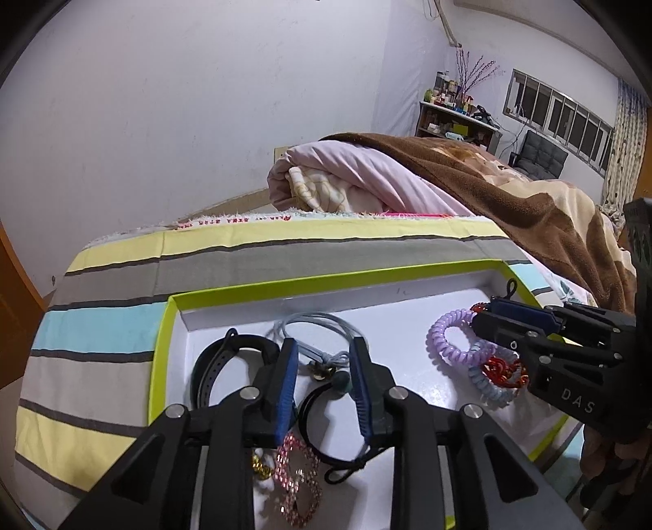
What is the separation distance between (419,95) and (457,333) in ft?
7.480

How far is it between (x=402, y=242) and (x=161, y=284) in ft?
0.755

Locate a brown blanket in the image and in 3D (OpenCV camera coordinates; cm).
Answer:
[530, 204], at (51.5, -18.8, 44.2)

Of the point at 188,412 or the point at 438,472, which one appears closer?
the point at 438,472

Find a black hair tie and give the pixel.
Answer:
(326, 432)

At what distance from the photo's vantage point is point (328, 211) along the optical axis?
0.488 m

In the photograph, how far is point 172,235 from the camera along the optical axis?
219mm

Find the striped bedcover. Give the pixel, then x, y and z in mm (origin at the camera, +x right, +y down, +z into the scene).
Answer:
(122, 281), at (-178, 2, 171)

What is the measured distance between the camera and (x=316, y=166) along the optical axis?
49.3 cm

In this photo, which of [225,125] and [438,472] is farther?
[225,125]

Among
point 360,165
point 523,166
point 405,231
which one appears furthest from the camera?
point 523,166

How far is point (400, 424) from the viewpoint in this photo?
6.6 centimetres

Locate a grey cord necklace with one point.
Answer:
(324,322)

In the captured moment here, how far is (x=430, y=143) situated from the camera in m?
0.694

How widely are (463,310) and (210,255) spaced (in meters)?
0.217

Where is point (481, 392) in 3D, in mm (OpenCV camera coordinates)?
(108, 76, 133)

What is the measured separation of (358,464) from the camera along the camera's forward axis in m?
0.099

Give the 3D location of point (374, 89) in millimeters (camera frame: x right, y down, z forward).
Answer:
(341, -1257, 1284)

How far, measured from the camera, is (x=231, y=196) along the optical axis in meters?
1.135

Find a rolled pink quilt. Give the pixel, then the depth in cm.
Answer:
(351, 184), 47.7 cm

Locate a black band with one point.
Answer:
(220, 363)

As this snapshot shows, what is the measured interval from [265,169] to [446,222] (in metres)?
1.108

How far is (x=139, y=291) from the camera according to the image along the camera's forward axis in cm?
16.7
